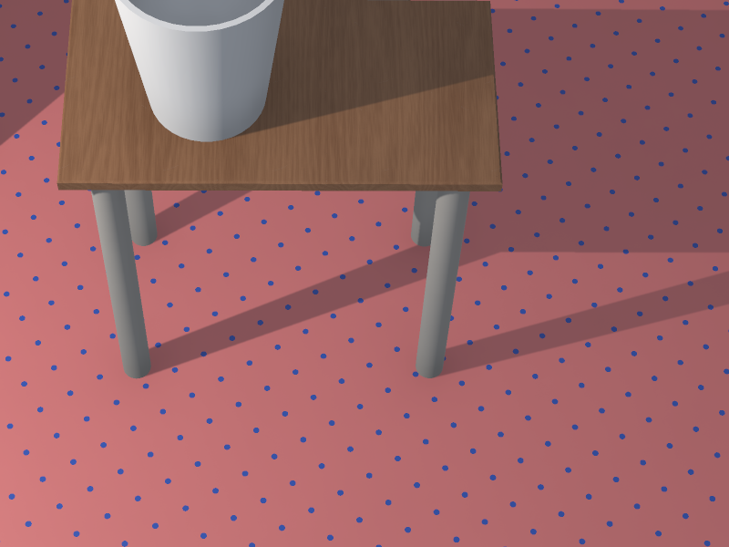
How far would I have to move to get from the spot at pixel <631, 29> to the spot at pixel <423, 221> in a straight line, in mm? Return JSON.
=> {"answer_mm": 225}
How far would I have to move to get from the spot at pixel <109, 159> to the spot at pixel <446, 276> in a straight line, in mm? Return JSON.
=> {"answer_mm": 196}
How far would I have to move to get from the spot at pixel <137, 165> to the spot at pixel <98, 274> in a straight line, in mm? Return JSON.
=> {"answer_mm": 229}
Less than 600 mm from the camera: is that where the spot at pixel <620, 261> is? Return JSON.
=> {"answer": false}
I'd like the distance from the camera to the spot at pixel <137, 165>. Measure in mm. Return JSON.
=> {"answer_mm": 869}
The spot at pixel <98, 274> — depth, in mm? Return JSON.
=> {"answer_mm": 1086}
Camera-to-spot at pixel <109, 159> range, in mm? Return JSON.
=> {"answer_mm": 870}
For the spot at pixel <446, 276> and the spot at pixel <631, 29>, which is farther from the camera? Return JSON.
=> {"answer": "spot at pixel <631, 29>"}
